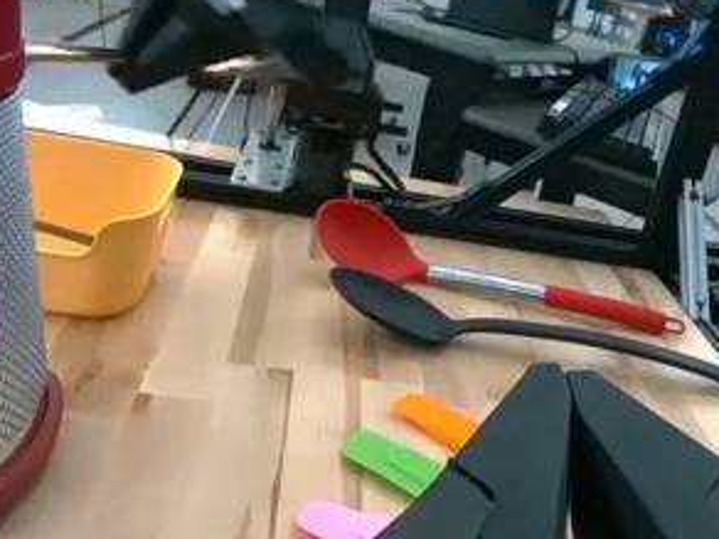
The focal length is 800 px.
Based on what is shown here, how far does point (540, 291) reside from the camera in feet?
1.78

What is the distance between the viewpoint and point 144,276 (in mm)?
465

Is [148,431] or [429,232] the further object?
[429,232]

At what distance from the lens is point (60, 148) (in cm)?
51.0

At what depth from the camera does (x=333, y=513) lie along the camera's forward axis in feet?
1.17

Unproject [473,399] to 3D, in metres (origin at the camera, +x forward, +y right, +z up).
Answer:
(0.442, 0.065, -0.073)

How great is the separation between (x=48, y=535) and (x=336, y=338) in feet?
0.62

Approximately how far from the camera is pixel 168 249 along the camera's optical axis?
52.5 centimetres

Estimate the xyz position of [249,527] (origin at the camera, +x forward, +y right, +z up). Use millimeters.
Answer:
(346, -44, -108)

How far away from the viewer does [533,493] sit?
6.8 centimetres

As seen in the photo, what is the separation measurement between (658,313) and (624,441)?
49.7 cm

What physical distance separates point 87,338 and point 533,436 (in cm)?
39.0

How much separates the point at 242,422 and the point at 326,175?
28.3 cm

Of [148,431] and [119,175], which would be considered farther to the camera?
[119,175]

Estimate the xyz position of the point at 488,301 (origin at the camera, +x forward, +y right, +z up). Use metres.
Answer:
(0.548, 0.091, -0.022)

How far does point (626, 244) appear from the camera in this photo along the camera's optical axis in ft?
2.24

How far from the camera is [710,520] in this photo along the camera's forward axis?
61mm

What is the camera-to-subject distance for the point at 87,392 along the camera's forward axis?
40.1 centimetres

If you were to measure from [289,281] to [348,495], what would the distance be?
17.8 cm

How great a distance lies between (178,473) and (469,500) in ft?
1.04
